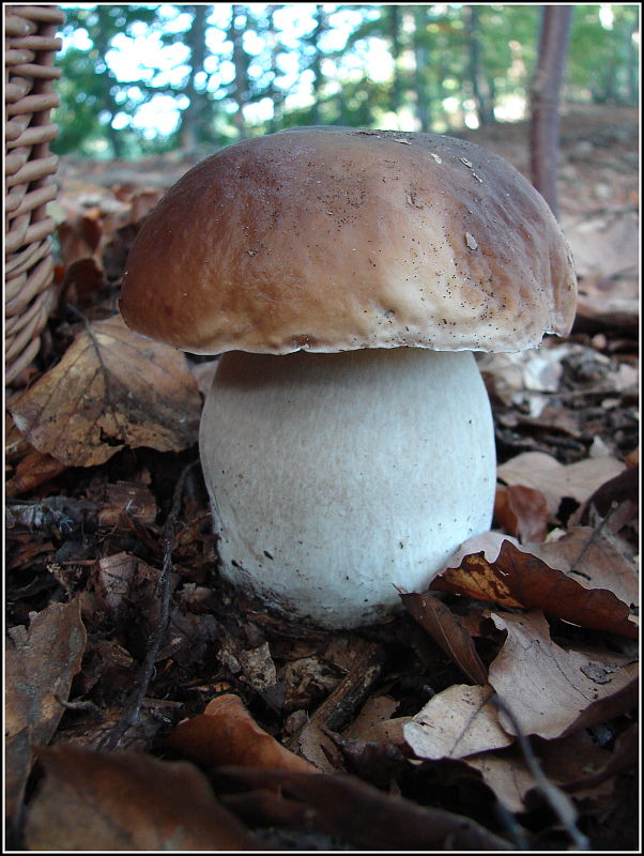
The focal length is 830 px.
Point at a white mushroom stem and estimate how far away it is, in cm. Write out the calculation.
Pixel: (346, 474)
Endpoints: (215, 528), (491, 416)
Size in the image = √((491 - 215)² + (528 - 416)²) = 298 px
Real size ≈ 8.9 cm
Depth = focal length × real size / size in the image = 830 × 8.9 / 298 = 24.8 cm
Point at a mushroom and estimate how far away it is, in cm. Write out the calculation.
Pixel: (348, 350)
Endpoints: (326, 624), (365, 132)
Size in the image = √((365 - 326)² + (624 - 132)²) = 494 px
Real size ≈ 13.7 cm
Depth = focal length × real size / size in the image = 830 × 13.7 / 494 = 23.0 cm
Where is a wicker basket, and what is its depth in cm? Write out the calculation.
Pixel: (30, 179)
Endpoints: (17, 384), (33, 5)
Size in the image = √((33 - 17)² + (384 - 5)²) = 379 px
Real size ≈ 12.2 cm
Depth = focal length × real size / size in the image = 830 × 12.2 / 379 = 26.7 cm
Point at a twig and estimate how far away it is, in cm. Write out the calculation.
Pixel: (158, 630)
Endpoints: (113, 748), (193, 461)
Size in the image = √((193 - 113)² + (748 - 461)²) = 298 px
Real size ≈ 7.5 cm
Depth = focal length × real size / size in the image = 830 × 7.5 / 298 = 20.9 cm
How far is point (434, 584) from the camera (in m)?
0.252
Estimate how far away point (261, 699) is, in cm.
23.1
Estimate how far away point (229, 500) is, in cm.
25.8
